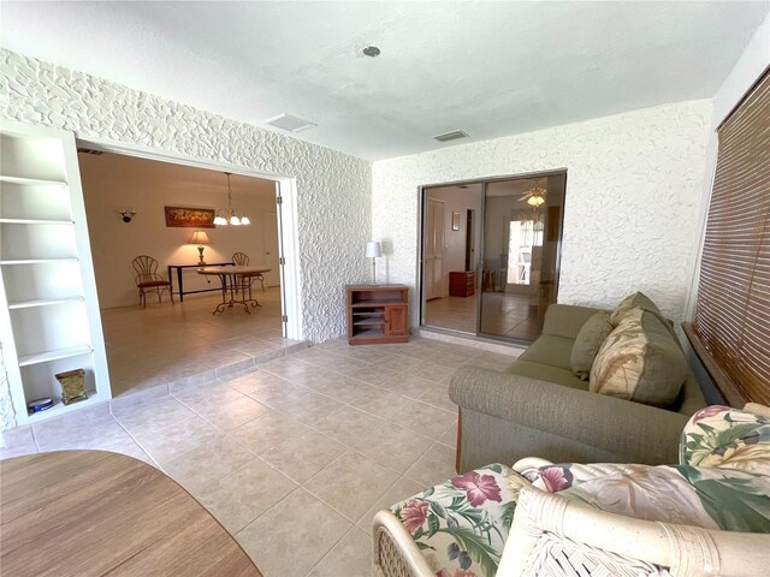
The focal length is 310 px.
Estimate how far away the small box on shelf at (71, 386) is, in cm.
231.4
